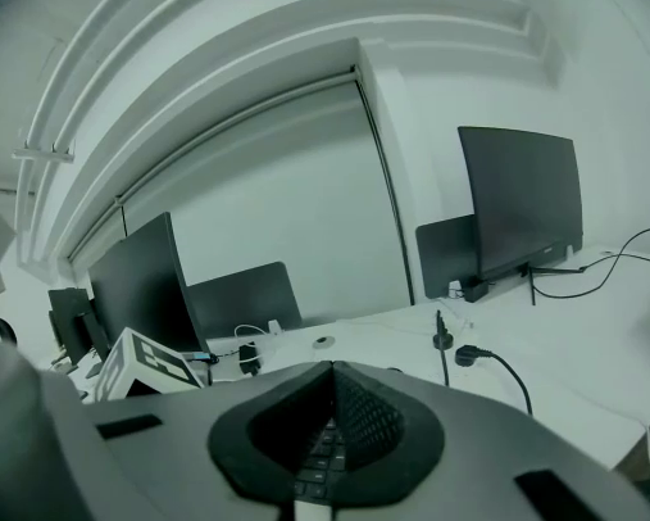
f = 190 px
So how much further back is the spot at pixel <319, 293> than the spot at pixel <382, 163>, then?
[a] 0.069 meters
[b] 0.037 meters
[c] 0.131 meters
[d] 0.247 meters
c
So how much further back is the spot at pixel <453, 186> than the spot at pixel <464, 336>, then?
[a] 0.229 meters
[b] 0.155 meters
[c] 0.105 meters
a
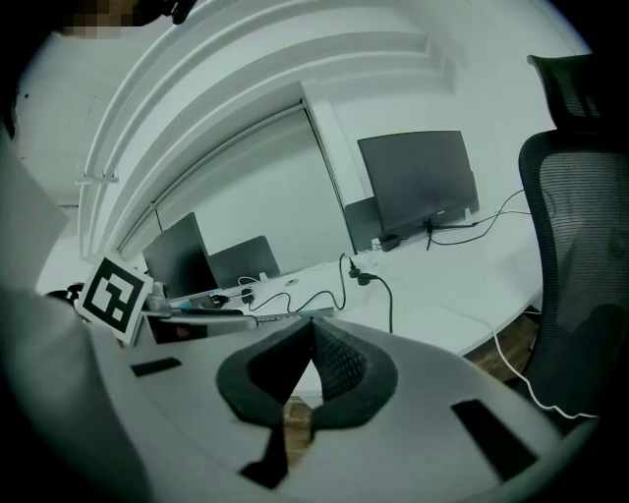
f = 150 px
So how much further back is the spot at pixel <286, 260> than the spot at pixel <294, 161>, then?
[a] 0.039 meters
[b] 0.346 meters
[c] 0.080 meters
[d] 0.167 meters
d
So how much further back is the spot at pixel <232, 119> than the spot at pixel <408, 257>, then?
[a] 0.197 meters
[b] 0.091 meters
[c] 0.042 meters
a
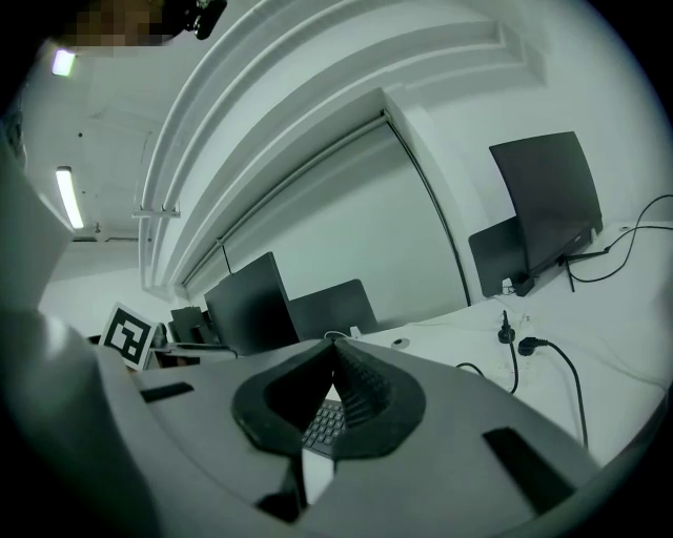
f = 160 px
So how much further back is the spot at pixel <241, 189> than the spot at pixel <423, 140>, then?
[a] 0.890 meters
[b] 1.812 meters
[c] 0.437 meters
c
